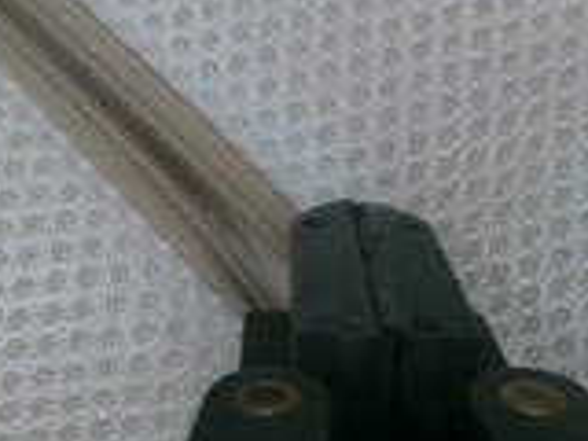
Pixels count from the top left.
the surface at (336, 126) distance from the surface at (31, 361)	2 inches
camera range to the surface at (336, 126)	5 inches
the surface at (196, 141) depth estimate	5 inches
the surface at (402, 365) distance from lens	3 inches
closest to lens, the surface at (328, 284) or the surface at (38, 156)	the surface at (328, 284)
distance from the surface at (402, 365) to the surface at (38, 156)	3 inches
